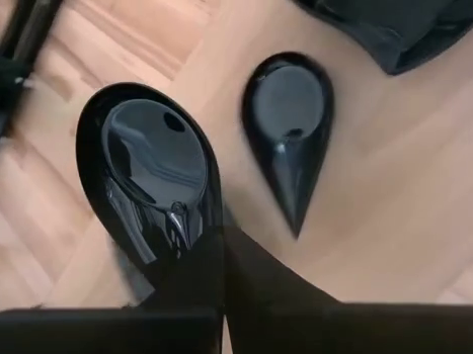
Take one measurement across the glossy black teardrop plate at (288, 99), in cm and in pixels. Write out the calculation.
Actual size: about 4.2 cm
Opposite edges: (247, 137), (326, 148)
Apparent size = sqrt((326 - 247)^2 + (148 - 137)^2) = 80 px
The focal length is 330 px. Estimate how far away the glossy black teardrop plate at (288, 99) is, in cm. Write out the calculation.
Distance from the camera = focal length * actual size / apparent size = 330 * 4.2 / 80 = 17.3 cm
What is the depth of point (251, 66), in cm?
20.0
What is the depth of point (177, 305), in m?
0.057
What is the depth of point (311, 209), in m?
0.184
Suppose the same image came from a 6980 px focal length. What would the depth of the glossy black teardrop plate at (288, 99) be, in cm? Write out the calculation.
Distance from the camera = focal length * actual size / apparent size = 6980 * 4.2 / 80 = 366.4 cm
